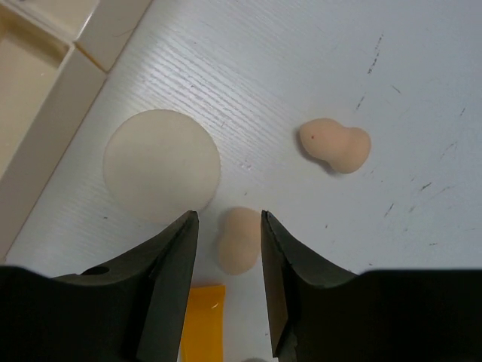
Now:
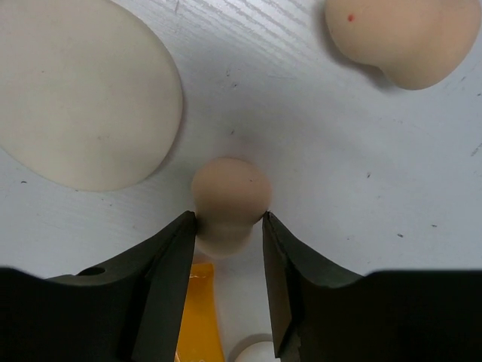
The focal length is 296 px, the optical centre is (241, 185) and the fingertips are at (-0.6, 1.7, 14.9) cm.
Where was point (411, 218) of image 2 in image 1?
[355, 258]
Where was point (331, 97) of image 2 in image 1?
[303, 177]
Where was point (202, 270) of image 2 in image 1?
[218, 292]
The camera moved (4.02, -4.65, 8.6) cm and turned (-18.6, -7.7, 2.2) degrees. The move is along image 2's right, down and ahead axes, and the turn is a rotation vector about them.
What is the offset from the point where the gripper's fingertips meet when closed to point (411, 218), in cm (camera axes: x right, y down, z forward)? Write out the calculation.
Same point in image 1: (355, 258)
Lens distortion: small
With the camera's turn undone = (355, 258) rotated by (18.6, 7.7, -2.2) degrees = (401, 156)
Shift in y = 156 − 218 = -62 px
Pixels from centre = 156 − 185 = -29 px
Depth = (focal length × move down − pixels from centre × move ahead) ÷ shift = (296 × (-4.65) − (-29) × 8.6) ÷ (-62) = (-1376.4 − (-249.4)) ÷ (-62) = -1127 ÷ (-62) = 18.2 cm
Right of the camera ≈ 10.6 cm
Down from the camera ≈ 2.0 cm
From the fingertips = (right, down, depth) − fingertips = (10.6, 2.0, 18.2) − (-0.6, 1.7, 14.9) = (11.2, 0.3, 3.3) cm
If I closed now, would that point be between the fingertips? no
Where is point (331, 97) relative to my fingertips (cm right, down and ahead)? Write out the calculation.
Same point in image 1: (303, 177)
Lens distortion: small
With the camera's turn undone = (303, 177) rotated by (18.6, 7.7, -2.2) degrees = (350, 70)
Shift in y = 70 − 97 = -27 px
Pixels from centre = 70 − 185 = -115 px
Depth = (focal length × move down − pixels from centre × move ahead) ÷ shift = (296 × (-4.65) − (-115) × 8.6) ÷ (-27) = (-1376.4 − (-989)) ÷ (-27) = -387.4 ÷ (-27) = 14.3 cm
Right of the camera = (x − centre x) × depth ÷ focal length = (331 − 241) × 14.3 ÷ 296 = 4.3 cm
Down from the camera = (y − centre y) × depth ÷ focal length = (97 − 185) × 14.3 ÷ 296 = -4.3 cm
From the fingertips = (right, down, depth) − fingertips = (4.3, -4.3, 14.3) − (-0.6, 1.7, 14.9) = (4.9, -6.0, -0.6) cm
If I closed now, would that point be between the fingertips? no
